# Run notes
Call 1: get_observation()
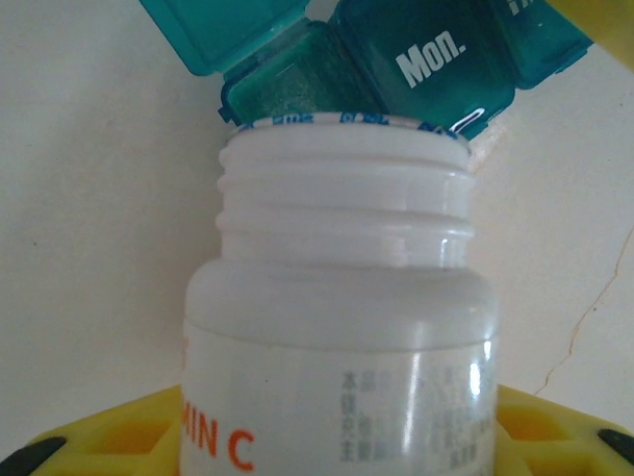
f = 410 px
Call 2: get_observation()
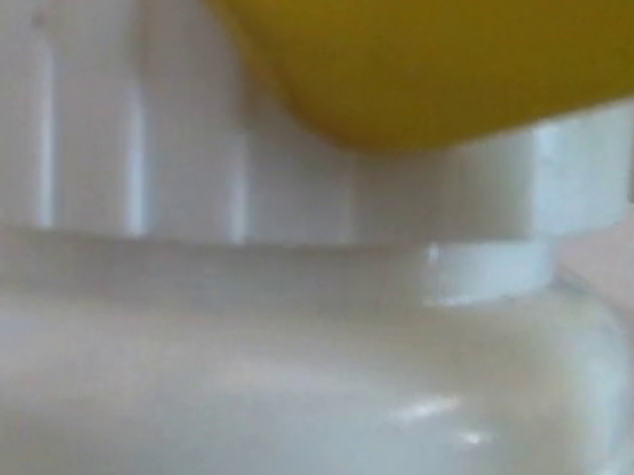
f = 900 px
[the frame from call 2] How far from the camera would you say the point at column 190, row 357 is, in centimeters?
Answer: ~4.4 centimetres
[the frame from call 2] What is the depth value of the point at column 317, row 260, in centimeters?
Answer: ~4.7 centimetres
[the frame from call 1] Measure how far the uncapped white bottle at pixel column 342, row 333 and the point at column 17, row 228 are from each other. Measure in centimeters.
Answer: ~9.2 centimetres
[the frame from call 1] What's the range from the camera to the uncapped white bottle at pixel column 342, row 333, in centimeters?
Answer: ~4.7 centimetres
